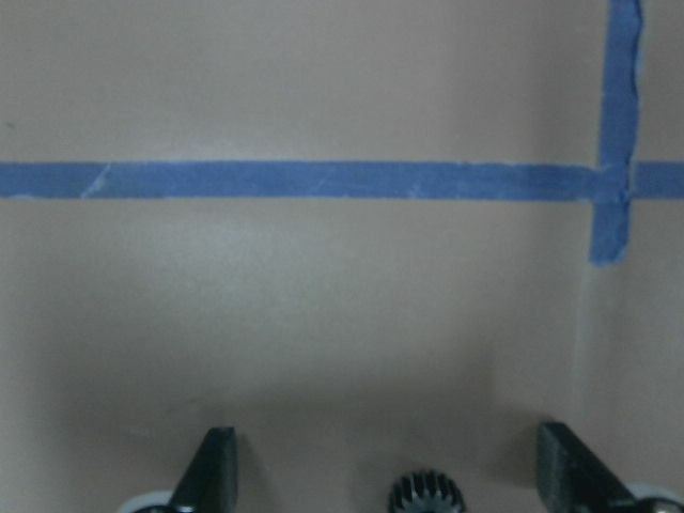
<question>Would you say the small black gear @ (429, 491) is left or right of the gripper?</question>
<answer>Right.</answer>
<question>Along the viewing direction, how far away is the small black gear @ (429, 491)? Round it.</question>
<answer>14 centimetres.</answer>
